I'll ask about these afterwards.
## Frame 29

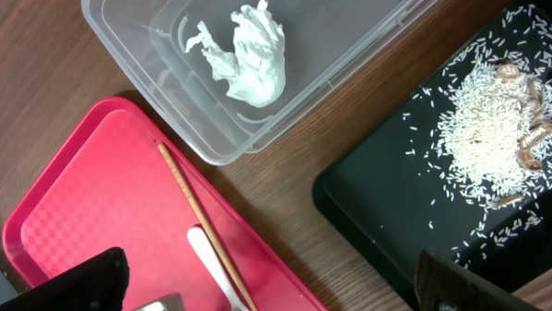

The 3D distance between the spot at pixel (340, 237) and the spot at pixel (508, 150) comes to 18 cm.
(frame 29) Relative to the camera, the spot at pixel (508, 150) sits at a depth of 28 cm.
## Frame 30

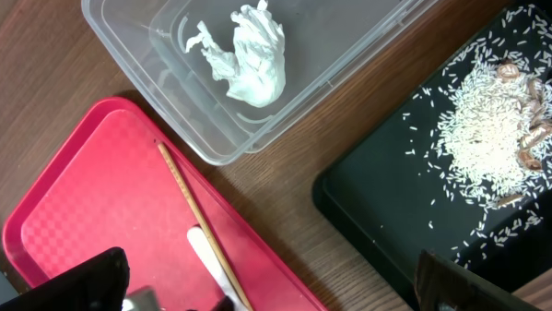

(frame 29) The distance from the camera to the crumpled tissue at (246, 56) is 28 cm.
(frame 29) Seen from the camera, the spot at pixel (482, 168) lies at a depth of 29 cm.
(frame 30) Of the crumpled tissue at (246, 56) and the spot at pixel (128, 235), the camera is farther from the spot at pixel (128, 235).
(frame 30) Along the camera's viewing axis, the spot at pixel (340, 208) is 32 cm out.
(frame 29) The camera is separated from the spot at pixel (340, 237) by 33 cm.
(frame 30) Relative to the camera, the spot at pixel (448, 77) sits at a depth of 28 cm.
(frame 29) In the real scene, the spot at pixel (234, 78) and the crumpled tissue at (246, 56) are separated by 2 cm, point to point.
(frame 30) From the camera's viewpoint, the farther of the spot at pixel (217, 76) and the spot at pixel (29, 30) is the spot at pixel (29, 30).
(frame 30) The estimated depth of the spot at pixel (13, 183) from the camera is 41 cm.
